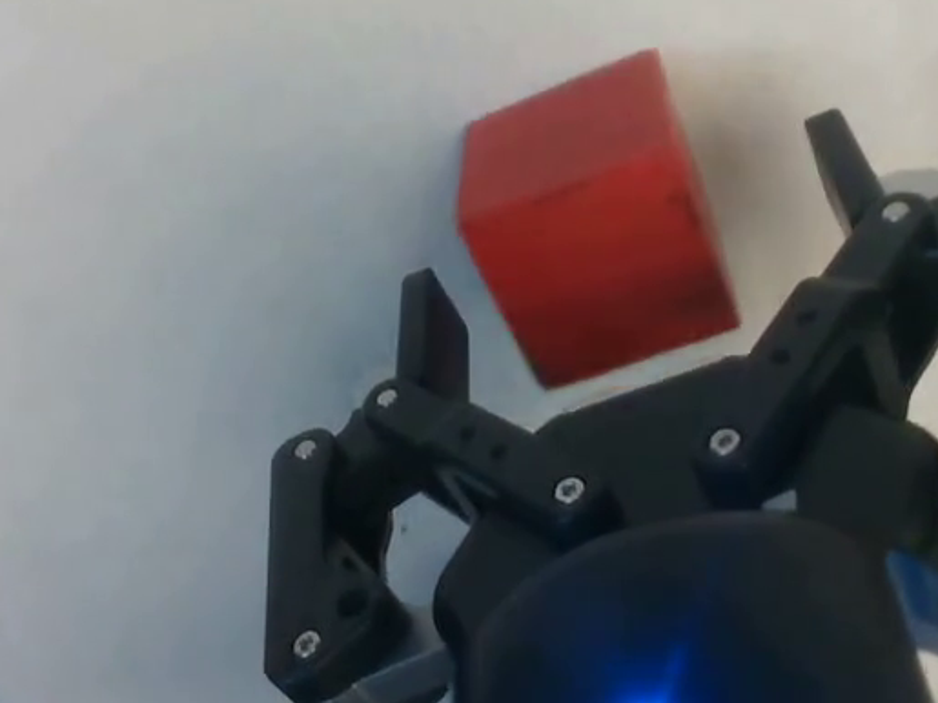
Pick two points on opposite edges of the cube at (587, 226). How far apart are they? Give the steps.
True span ≈ 6.7 cm
Edge pixels: (542, 93), (632, 360)
Apparent span = √((632 − 542)² + (360 − 93)²) = 282 px
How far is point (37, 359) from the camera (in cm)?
32.1
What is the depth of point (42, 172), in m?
0.285
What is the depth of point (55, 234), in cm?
29.6
